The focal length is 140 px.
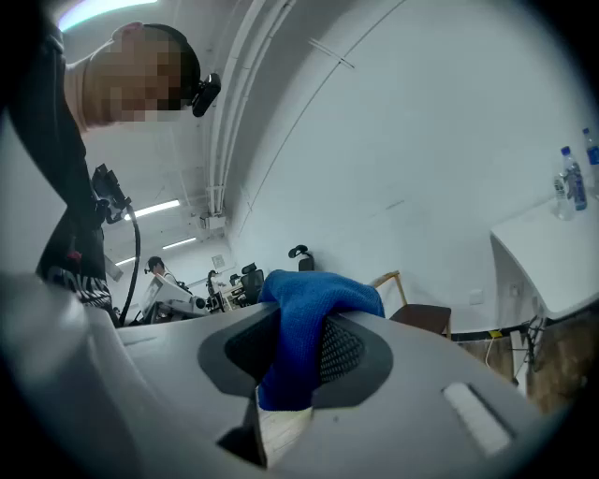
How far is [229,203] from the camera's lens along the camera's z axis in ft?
11.874

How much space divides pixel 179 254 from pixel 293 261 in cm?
530.8

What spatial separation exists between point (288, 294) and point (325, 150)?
1.196 metres

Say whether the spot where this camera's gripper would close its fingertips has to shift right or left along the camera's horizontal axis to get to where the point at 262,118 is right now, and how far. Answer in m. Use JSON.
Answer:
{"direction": "left", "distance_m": 0.464}

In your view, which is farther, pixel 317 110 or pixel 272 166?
pixel 272 166

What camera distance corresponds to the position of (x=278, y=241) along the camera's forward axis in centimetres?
211.3

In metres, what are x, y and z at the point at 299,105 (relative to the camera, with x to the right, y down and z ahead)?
(-0.004, -1.211, 1.025)

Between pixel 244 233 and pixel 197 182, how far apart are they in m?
1.721

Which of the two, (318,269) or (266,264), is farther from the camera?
(266,264)

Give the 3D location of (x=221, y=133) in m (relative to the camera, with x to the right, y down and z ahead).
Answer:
(-0.961, -1.278, 1.386)

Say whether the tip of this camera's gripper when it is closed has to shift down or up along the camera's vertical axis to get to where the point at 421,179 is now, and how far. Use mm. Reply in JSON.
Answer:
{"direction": "up", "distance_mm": 365}

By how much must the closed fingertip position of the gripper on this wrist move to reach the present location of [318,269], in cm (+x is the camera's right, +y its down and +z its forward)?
(22.3, 31.9, 145.6)

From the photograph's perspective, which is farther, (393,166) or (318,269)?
(318,269)

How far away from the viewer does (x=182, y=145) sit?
5.981 feet

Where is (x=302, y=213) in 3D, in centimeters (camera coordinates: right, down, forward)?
(3.5, -24.4, 148.2)

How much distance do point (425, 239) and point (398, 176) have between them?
399 mm

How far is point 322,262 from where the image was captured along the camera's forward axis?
1.476 meters

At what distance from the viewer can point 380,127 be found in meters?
0.658

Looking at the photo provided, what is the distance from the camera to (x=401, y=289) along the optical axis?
2.646ft

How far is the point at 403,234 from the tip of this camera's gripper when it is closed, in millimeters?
935

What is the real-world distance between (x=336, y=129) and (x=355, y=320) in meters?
1.187

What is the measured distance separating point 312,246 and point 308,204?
1.492 ft

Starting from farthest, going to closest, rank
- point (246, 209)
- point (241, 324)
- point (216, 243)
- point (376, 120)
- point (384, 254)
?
point (216, 243) → point (246, 209) → point (384, 254) → point (376, 120) → point (241, 324)

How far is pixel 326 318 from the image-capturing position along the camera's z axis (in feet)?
0.264

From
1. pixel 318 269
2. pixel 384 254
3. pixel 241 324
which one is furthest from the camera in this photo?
pixel 318 269

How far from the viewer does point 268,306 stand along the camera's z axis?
9.0cm

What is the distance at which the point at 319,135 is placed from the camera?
39.48 inches
